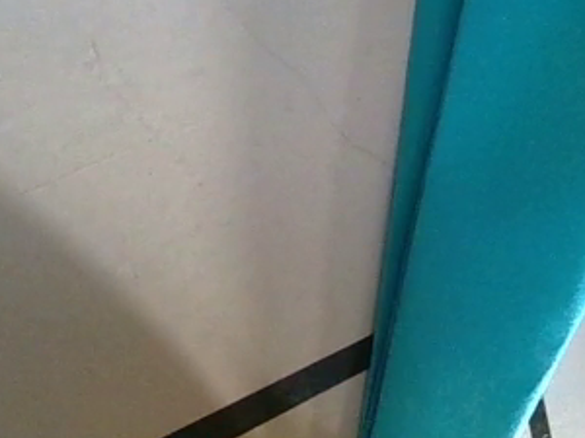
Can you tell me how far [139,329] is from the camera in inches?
3.17

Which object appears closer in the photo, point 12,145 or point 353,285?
point 12,145

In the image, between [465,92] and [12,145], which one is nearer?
[12,145]

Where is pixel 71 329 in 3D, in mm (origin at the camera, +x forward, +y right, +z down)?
(77, -21, 11)

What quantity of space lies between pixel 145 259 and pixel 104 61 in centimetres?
2.0

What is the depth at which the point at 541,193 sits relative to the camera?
96 mm

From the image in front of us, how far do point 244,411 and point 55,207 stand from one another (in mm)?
31

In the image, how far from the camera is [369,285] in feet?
0.313

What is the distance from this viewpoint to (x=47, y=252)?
0.248 feet

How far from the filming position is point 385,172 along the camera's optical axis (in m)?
0.096

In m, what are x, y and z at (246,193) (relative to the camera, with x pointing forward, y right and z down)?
(0.086, -0.005, -0.003)

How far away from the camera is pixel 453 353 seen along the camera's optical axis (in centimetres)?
9.6

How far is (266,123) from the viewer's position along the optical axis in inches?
3.43

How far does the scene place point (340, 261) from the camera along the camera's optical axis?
93 millimetres

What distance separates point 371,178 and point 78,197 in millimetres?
35

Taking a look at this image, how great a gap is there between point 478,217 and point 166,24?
0.044 m

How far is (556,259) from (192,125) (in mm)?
49

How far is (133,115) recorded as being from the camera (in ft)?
0.261

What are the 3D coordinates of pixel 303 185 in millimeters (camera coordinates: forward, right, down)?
(90, 1, -4)

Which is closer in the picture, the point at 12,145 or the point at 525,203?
the point at 12,145
